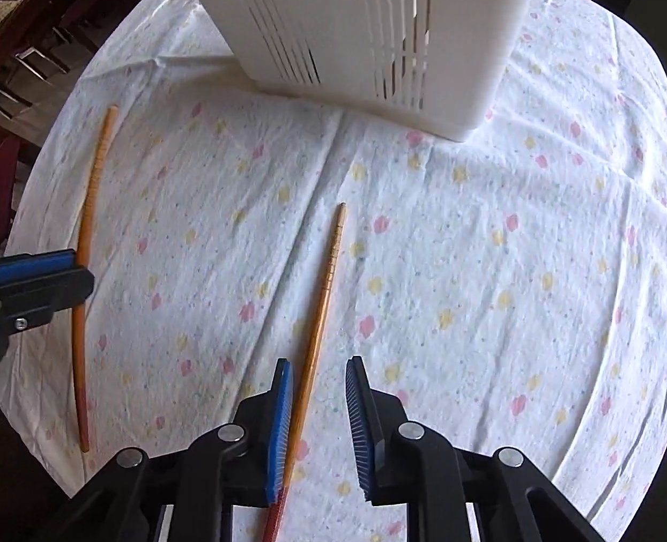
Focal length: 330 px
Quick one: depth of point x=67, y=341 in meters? 0.179 m
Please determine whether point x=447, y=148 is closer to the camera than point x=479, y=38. no
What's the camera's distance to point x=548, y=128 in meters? 0.154 m
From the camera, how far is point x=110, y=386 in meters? 0.167 m
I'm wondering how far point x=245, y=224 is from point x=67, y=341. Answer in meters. 0.165 m
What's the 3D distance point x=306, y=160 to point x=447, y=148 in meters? 0.074 m
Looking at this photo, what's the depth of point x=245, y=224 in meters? 0.170 m
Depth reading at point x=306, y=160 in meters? 0.169 m
